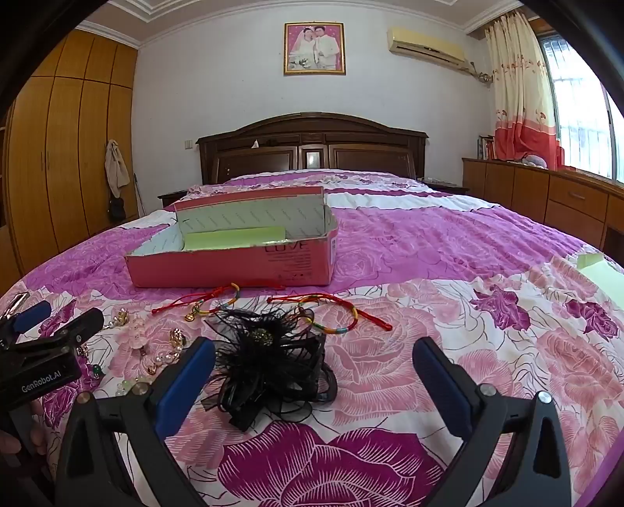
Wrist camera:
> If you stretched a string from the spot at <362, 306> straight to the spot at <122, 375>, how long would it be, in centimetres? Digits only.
21.8
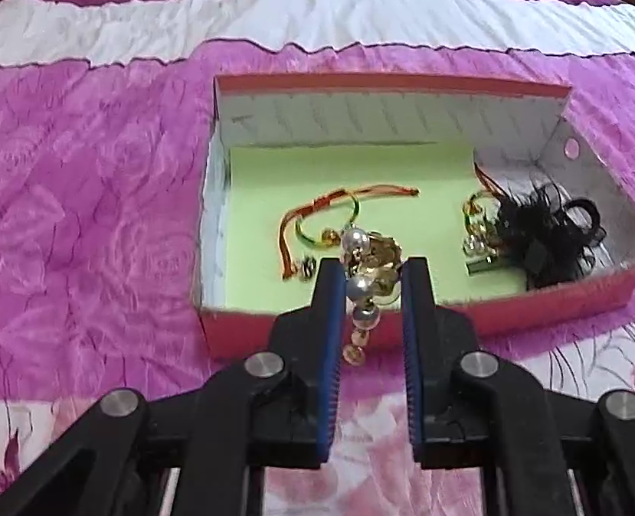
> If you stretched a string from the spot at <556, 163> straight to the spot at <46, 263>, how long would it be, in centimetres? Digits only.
39.6
